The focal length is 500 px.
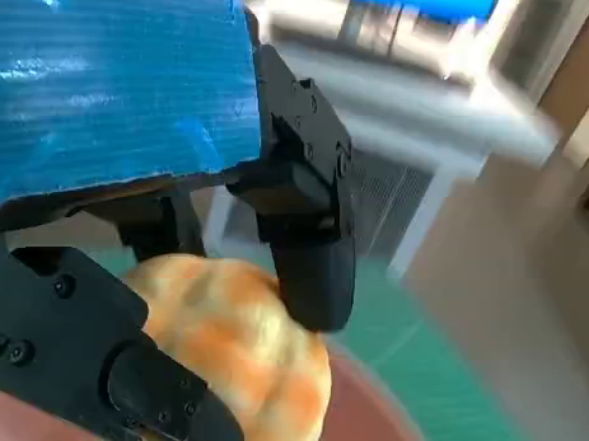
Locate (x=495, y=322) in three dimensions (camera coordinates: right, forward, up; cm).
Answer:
(69.5, 175.4, -35.4)

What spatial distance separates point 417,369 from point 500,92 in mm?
1000

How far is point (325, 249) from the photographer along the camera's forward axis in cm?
12.1

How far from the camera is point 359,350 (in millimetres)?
394

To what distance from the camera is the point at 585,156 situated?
9.407ft

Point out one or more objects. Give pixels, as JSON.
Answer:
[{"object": "pale round bread roll", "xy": [228, 378]}]

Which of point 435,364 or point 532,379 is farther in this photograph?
point 532,379

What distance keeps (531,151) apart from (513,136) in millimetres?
51

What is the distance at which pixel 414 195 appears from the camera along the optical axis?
4.085 feet

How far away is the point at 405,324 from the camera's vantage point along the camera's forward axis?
445mm

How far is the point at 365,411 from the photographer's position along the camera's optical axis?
0.221m

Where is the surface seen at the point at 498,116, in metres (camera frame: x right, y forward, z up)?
(0.393, 0.998, 0.201)

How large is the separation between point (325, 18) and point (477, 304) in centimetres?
113.7

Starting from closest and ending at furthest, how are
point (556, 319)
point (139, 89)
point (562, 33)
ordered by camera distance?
point (139, 89), point (556, 319), point (562, 33)

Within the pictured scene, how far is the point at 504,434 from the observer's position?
1.192ft

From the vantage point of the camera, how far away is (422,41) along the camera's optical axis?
1.347 meters

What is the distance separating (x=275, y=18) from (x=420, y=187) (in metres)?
0.515

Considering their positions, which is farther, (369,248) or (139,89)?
(369,248)
